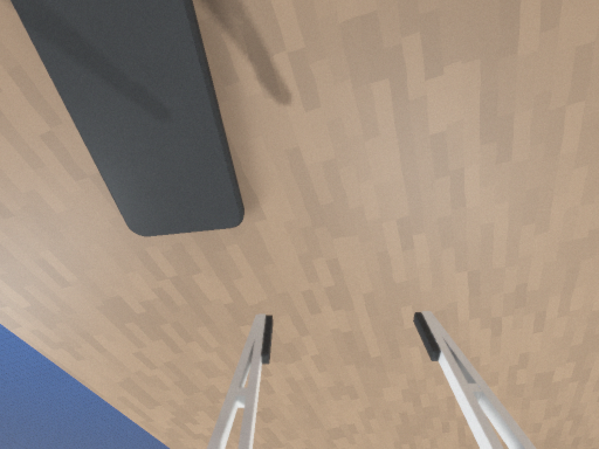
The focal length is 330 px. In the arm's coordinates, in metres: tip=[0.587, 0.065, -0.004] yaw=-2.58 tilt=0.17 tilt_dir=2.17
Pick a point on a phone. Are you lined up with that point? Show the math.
Phone: at (142, 108)
Going straight down, the gripper lands at: (322, 184)
Error right in the picture ≈ -0.087 m
Error up in the picture ≈ 0.048 m
Picture right, in the arm's axes = (cos(yaw), sin(yaw)) = (cos(-2.58), sin(-2.58)) = (-0.846, -0.533)
Picture up, in the arm's axes = (-sin(yaw), cos(yaw)) = (0.533, -0.846)
Move = error right · picture right + error up · picture up = -0.087 · (-0.846, -0.533) + 0.048 · (0.533, -0.846) = (0.099, 0.006) m
Goal = tip + move = (0.587, 0.065) + (0.099, 0.006) = (0.686, 0.071) m
Length of the move = √(0.099² + 0.006²) = 0.099 m
Lined up (within 0.02 m)? 0.099 ≥ 0.02, so no
